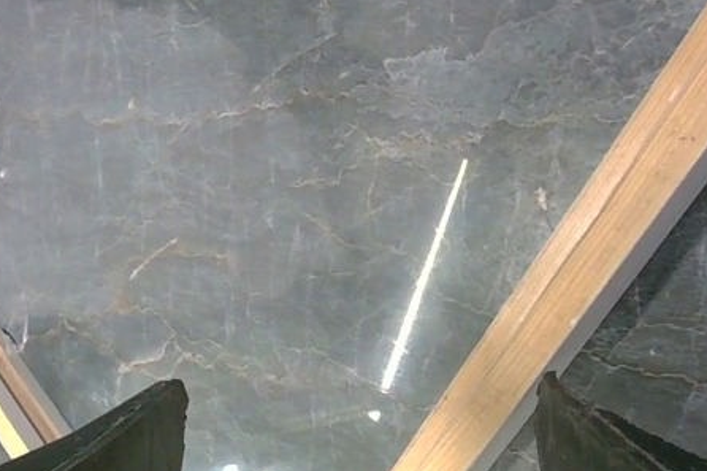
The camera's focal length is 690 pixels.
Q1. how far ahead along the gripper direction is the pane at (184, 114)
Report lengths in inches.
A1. It's 5.0 in.

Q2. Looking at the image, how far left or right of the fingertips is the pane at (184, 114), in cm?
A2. Should be 6.2 cm to the left.

